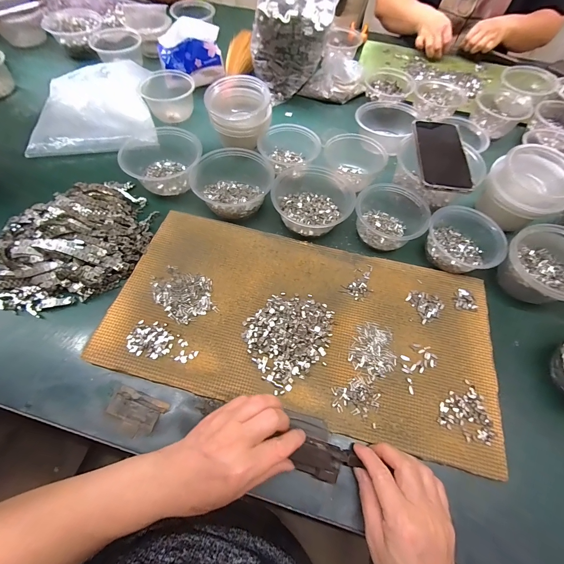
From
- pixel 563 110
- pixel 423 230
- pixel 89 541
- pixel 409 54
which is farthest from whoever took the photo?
pixel 409 54

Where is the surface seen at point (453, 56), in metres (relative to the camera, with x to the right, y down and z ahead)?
(0.476, -0.623, 0.754)

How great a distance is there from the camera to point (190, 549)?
29.4 centimetres

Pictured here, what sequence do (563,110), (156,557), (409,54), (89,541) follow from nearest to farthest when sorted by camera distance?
(89,541), (156,557), (563,110), (409,54)

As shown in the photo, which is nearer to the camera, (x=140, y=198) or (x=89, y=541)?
(x=89, y=541)

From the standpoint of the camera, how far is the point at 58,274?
14.81 inches

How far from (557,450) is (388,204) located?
0.424 meters

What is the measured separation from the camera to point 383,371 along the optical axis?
0.356m

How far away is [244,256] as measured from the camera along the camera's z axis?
1.436 ft

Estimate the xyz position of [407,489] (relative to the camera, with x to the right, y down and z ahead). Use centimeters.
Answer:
(12.1, 20.1, 26.4)

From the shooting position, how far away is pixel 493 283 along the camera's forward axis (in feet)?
1.497

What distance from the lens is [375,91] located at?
0.610 m

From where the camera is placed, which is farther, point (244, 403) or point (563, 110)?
point (563, 110)

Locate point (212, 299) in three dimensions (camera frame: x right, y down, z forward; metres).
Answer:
(-0.100, 0.025, 0.394)

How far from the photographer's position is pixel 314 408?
0.333m

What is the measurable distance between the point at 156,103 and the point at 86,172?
20.7cm

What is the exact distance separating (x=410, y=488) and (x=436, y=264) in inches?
12.34

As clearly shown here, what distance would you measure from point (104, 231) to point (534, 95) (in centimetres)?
94.0

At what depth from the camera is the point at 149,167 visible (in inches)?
20.06

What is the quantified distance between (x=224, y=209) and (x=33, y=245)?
0.866 feet

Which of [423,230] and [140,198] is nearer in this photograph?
[423,230]

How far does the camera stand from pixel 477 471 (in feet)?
1.015

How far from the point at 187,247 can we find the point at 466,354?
439 mm
